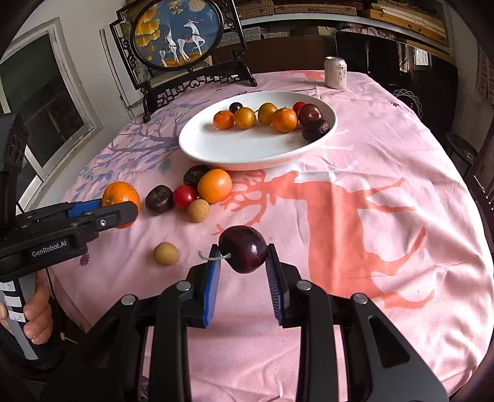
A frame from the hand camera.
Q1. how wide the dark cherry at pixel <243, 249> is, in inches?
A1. Just about 1.0in.

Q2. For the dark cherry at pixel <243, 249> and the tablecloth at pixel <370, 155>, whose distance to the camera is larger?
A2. The tablecloth is more distant.

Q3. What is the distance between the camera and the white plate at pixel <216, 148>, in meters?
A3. About 0.285m.

